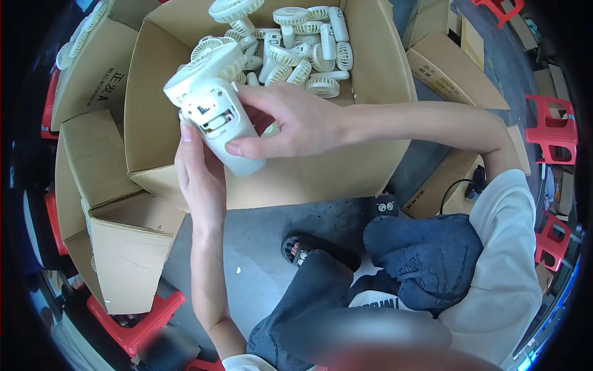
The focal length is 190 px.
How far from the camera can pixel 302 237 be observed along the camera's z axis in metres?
0.59

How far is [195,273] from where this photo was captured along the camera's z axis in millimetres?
210

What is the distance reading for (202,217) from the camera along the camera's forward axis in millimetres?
168

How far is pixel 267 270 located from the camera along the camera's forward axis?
0.63 metres

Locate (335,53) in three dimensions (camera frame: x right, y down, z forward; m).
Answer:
(0.093, -0.367, 0.420)

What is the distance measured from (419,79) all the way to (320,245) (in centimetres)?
66.4

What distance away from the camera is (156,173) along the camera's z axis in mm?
286

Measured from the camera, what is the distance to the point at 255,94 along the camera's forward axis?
14.4 centimetres

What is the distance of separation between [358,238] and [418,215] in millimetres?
203

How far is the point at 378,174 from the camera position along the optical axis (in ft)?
1.06

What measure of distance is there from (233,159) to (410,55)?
578 millimetres

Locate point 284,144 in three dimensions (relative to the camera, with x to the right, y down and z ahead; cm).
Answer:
(-1.3, -3.6, 15.3)

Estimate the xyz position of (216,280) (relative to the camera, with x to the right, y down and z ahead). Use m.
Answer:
(-0.123, 0.135, 0.232)

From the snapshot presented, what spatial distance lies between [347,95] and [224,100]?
0.45 meters

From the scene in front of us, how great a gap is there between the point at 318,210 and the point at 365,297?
340mm

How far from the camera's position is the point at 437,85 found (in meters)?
0.44

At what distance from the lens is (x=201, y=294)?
0.22 m
